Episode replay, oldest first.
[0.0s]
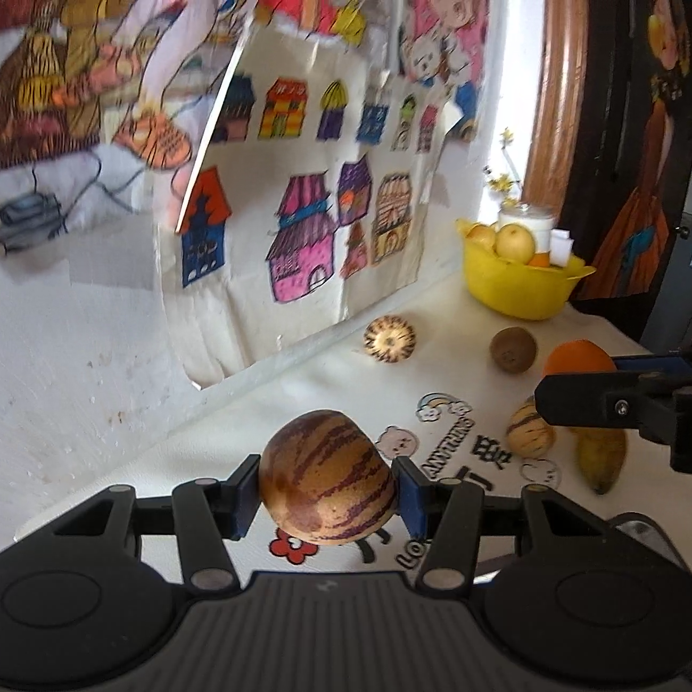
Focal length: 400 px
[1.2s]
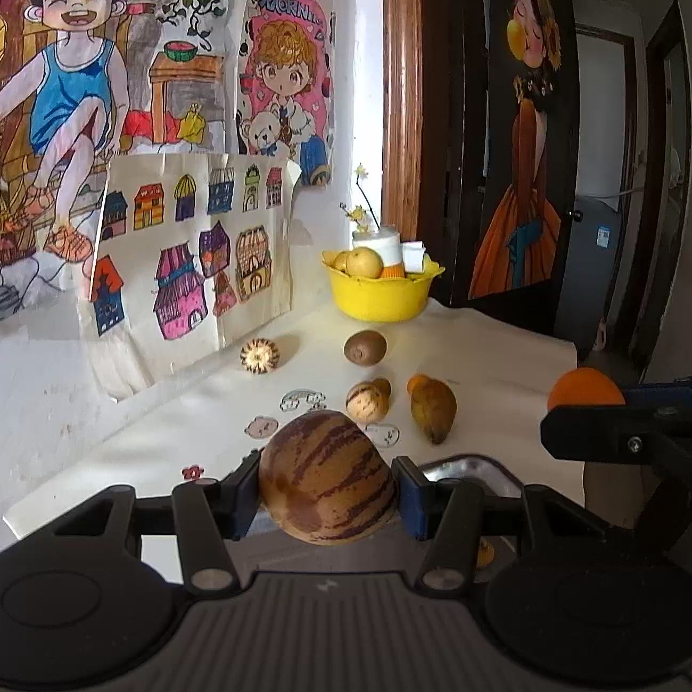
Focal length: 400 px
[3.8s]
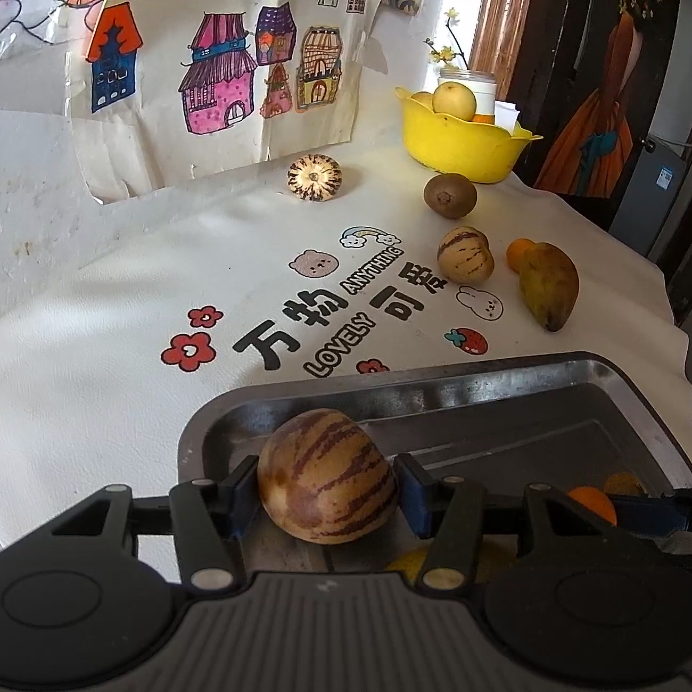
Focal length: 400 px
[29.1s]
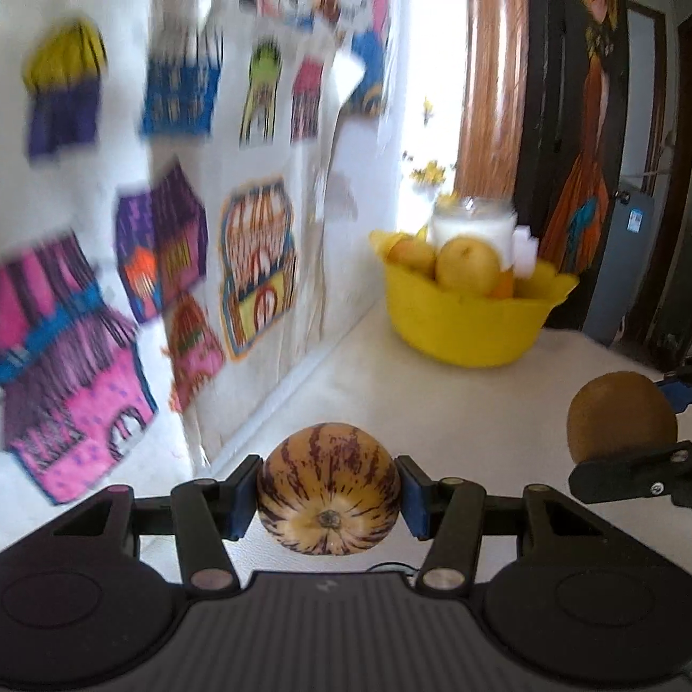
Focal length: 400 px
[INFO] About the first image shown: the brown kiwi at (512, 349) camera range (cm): 39.7
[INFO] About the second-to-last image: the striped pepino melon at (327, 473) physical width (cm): 4.4
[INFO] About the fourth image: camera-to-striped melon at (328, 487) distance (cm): 12.1
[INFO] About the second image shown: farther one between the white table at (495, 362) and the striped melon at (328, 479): white table
